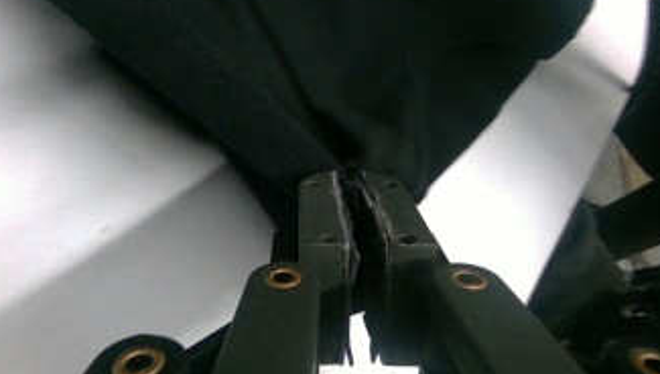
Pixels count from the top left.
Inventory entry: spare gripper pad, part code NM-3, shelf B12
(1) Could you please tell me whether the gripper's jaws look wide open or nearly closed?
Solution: Nearly closed
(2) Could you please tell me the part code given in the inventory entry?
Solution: NM-3
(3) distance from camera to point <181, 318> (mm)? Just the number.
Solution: 120
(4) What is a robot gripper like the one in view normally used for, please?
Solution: Grasping and holding objects
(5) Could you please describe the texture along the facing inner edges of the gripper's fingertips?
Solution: The inner edges look rough and frayed.
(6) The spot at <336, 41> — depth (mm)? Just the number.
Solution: 174
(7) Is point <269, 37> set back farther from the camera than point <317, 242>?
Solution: Yes.
